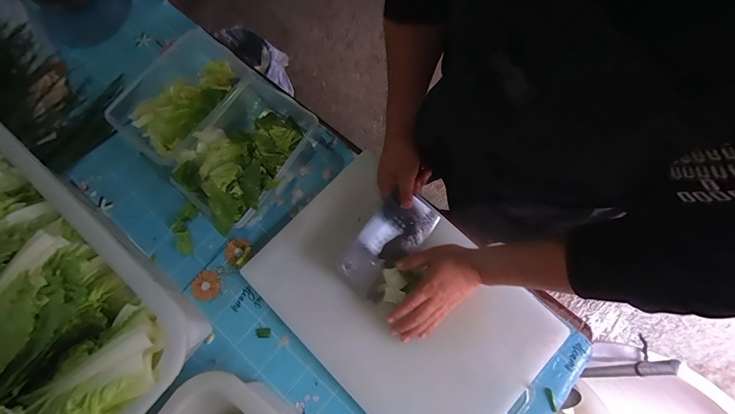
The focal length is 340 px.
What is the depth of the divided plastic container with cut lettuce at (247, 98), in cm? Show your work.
Edge pixels: (153, 61), (283, 189)
Actual size ≈ 34.6 cm
Size in the image = √((283 − 153)² + (189 − 61)²) = 182 px
Distance = focal length × actual size / size in the image = 340 × 34.6 / 182 = 64.6 cm
